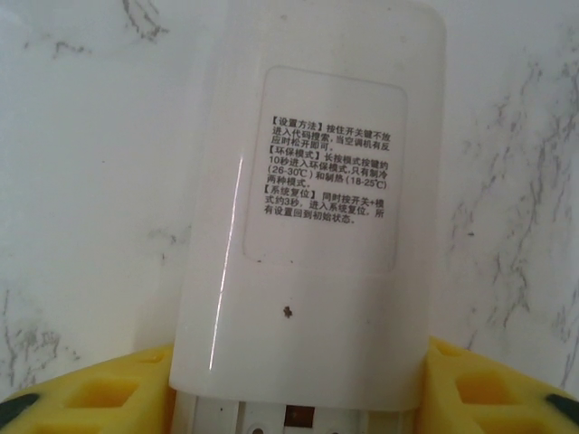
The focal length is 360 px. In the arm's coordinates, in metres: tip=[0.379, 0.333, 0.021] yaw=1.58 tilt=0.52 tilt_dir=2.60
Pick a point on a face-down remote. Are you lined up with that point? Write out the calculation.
Face-down remote: pixel (308, 181)
Where the gripper would land: (291, 357)
Offset right in the picture ≈ -0.002 m
Offset up in the picture ≈ 0.044 m
Picture right, in the arm's axes = (cos(yaw), sin(yaw)) = (cos(1.58), sin(1.58)) = (-0.009, 1.000)
Picture up, in the arm's axes = (-sin(yaw), cos(yaw)) = (-1.000, -0.009)
Move = offset right * picture right + offset up * picture up = -0.002 * (-0.009, 1.000) + 0.044 * (-1.000, -0.009) = (-0.044, -0.002) m
Target = tip + move = (0.379, 0.333) + (-0.044, -0.002) = (0.335, 0.331) m
Length of the move = sqrt((-0.044)^2 + (-0.002)^2) = 0.044 m
Lined up (within 0.02 m)? 0.044 >= 0.02, so no
